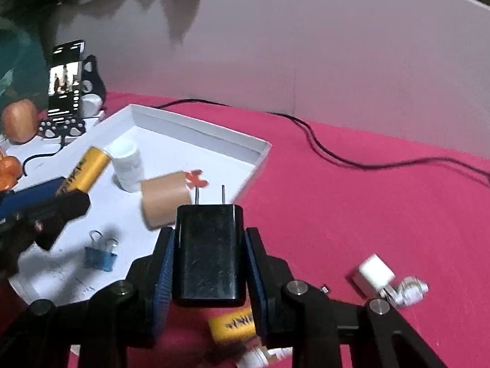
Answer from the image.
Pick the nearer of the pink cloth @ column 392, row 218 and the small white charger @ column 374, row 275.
The small white charger sits closer.
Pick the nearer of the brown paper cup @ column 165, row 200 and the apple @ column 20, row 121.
The brown paper cup sits closer.
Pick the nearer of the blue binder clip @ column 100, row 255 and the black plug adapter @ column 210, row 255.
The black plug adapter sits closer.
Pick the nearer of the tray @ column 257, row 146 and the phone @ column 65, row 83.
The tray sits closer.
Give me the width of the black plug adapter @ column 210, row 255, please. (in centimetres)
Looks like 2.7 centimetres.
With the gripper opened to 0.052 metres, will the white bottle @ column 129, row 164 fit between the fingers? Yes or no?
yes
